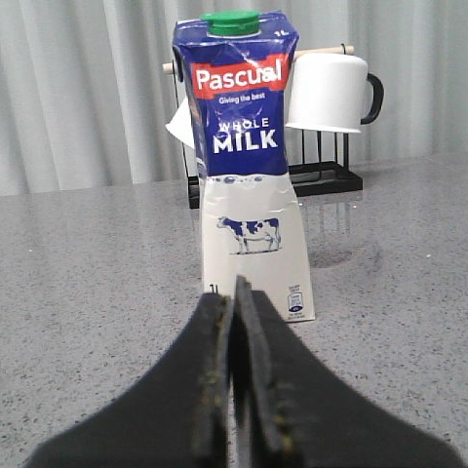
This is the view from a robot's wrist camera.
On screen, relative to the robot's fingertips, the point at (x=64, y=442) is lower.
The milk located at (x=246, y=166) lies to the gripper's right.
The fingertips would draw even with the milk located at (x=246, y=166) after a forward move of 173 mm.
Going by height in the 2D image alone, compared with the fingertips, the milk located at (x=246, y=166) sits higher.
